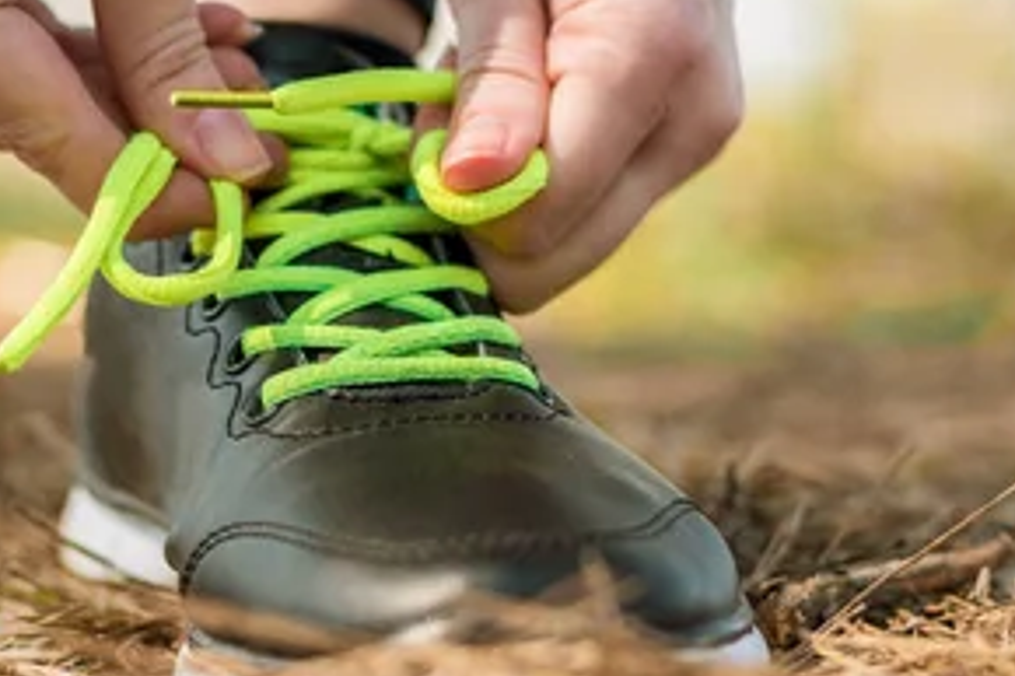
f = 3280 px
camera-to-shoe toe cap at pixel (460,541) distance (millimetres) = 545
depth to pixel (488,29) (millimetres) = 628
depth to the shoe tongue at pixel (330,61) (millimetres) = 670
distance from camera to pixel (348,404) (millimetres) = 593
the shoelace bow at pixel (306,229) z-depth (millimetres) = 632
pixel (166,78) depth value (millimetres) = 614
